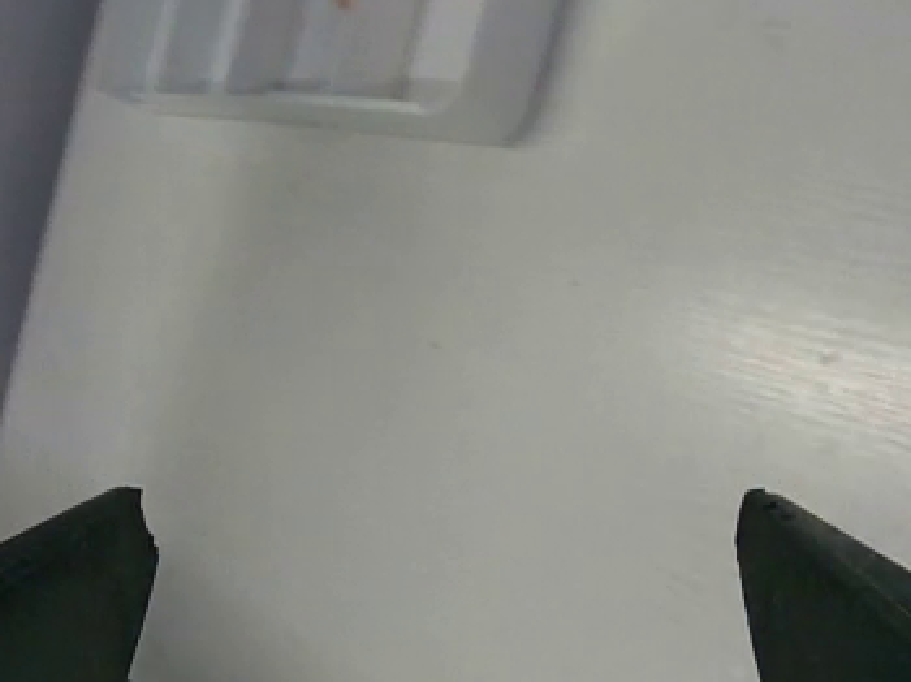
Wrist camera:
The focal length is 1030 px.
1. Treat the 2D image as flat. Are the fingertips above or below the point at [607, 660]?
above
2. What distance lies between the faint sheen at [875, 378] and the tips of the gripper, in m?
0.205 metres
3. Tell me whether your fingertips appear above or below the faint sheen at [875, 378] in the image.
below
